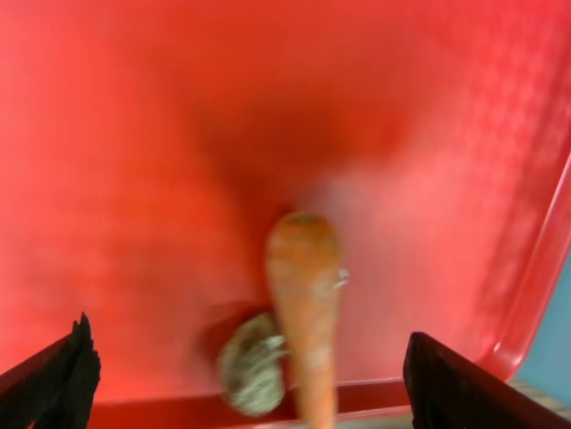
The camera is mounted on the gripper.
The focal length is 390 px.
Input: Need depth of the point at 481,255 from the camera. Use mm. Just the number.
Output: 277
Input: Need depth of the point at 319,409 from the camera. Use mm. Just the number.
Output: 211
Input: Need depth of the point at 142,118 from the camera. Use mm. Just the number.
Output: 155
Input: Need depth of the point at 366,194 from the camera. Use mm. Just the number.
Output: 218
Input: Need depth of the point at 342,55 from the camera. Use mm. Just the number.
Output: 189
